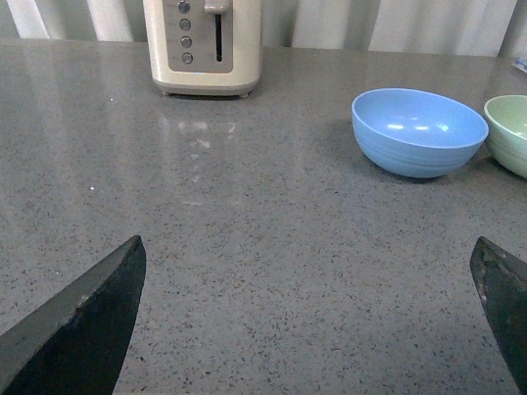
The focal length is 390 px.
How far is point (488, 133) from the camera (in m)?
0.400
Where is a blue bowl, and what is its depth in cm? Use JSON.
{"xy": [417, 132], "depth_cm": 44.4}
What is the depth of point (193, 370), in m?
0.221
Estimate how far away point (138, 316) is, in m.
0.249
